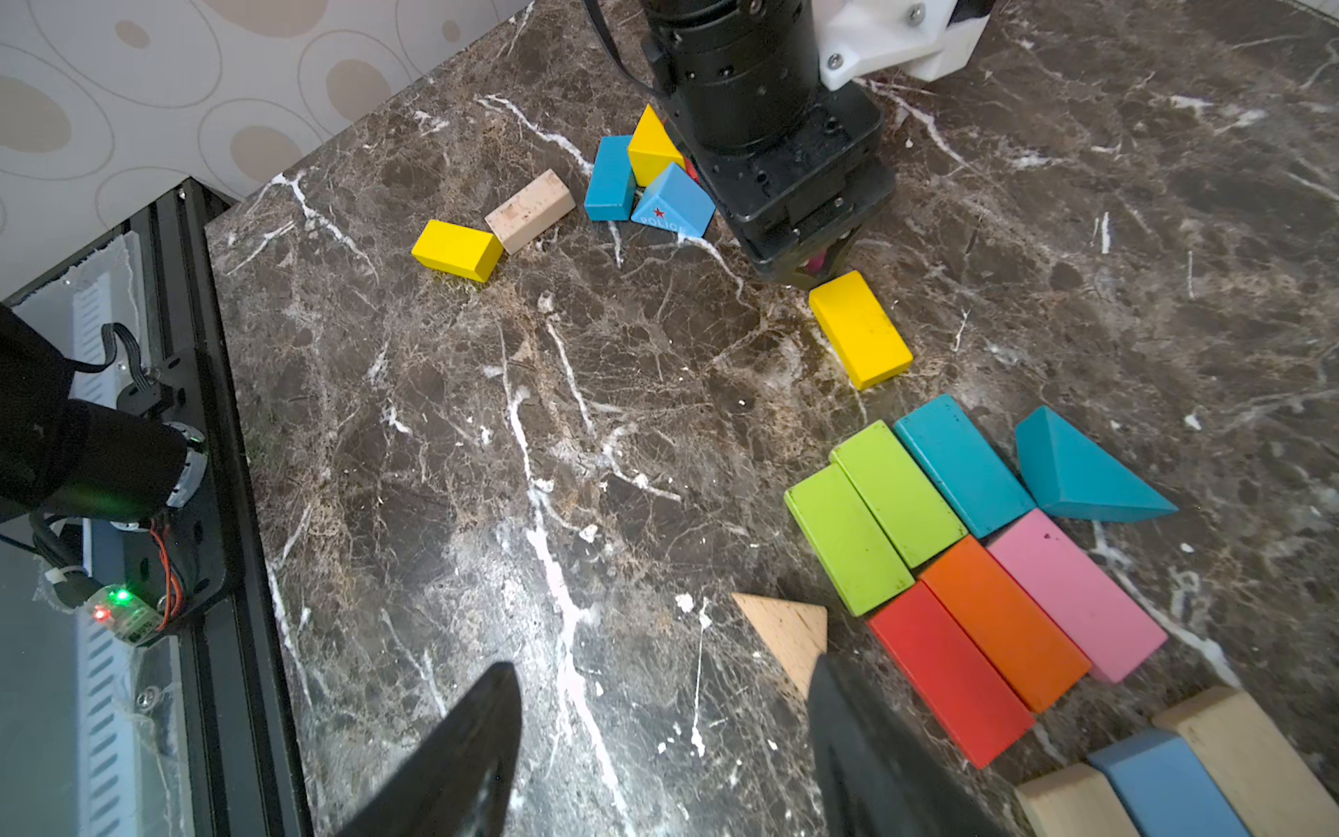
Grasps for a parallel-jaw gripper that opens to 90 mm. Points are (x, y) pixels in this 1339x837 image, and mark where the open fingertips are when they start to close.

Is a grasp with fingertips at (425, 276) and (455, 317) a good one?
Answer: No

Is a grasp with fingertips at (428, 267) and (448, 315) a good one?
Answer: No

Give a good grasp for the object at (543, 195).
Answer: [[461, 220], [534, 259]]

